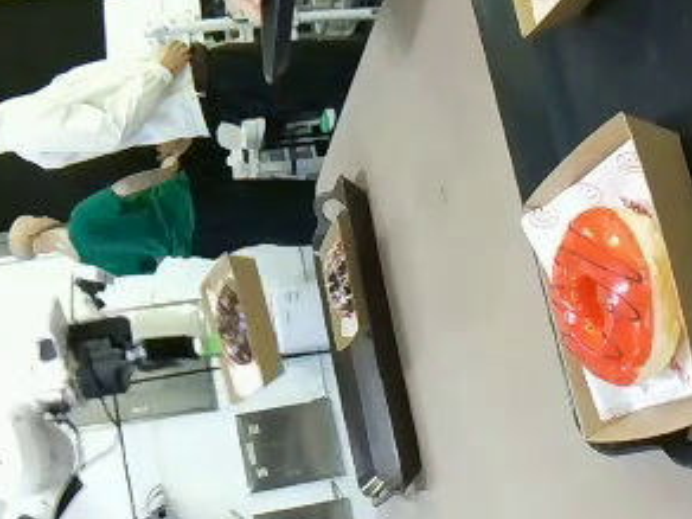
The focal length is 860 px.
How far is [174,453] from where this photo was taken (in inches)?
175.69

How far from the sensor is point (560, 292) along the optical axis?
441 millimetres

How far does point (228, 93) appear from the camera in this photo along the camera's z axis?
254.1 centimetres

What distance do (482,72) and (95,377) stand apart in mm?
554

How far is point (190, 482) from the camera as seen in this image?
443.4 centimetres

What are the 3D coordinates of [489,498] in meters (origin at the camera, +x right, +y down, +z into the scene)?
(0.126, 0.215, 0.738)

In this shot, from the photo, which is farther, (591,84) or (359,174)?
(359,174)

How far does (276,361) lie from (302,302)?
12.859 ft

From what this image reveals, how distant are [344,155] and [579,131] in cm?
65.1

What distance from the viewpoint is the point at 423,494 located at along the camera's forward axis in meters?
0.951

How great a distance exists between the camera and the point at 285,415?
465.2 centimetres

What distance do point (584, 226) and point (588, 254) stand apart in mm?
17

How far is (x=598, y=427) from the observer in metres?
0.449

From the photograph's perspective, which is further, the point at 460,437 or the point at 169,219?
the point at 169,219

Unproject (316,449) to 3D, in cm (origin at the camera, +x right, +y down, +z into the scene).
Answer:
(-17.5, 103.7, 463.1)

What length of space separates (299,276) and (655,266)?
447.0 centimetres

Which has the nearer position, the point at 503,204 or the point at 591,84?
the point at 591,84

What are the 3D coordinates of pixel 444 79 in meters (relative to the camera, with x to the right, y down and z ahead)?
(0.081, -0.153, 0.712)

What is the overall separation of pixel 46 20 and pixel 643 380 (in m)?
4.970

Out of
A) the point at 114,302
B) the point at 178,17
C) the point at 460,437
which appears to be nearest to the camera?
the point at 460,437

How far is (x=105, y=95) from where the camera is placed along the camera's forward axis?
7.979ft

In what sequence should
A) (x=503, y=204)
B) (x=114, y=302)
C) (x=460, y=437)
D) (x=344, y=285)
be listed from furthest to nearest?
1. (x=114, y=302)
2. (x=344, y=285)
3. (x=460, y=437)
4. (x=503, y=204)

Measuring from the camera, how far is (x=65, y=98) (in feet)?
8.079
